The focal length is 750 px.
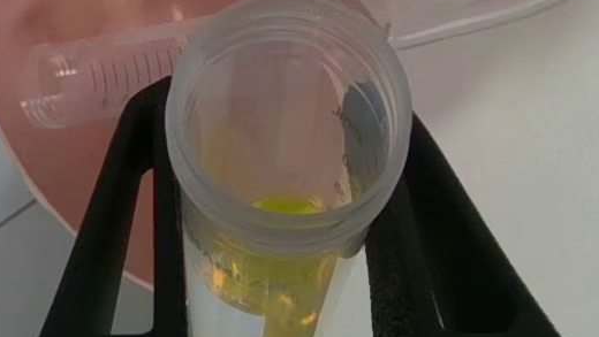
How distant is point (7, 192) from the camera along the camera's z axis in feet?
1.34

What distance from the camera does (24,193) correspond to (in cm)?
42.6

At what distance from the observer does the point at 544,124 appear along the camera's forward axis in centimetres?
24.4

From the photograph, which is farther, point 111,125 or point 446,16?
point 111,125

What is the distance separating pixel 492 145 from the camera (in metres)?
0.26

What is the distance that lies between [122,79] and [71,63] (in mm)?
20

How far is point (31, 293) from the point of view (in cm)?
47.9

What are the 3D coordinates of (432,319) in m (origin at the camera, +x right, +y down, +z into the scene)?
(0.014, 0.016, 0.082)

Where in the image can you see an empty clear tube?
(98, 74)

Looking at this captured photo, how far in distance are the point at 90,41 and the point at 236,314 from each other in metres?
0.16

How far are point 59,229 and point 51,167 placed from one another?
221mm

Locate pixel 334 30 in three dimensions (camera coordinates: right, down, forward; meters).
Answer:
(0.005, -0.020, 0.108)

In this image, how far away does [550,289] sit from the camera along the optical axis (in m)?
0.28

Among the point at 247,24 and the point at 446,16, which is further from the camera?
the point at 446,16

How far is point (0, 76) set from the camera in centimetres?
25.7

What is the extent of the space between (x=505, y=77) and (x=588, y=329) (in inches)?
3.83

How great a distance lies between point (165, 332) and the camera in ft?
0.26

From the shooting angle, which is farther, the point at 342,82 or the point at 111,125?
the point at 111,125
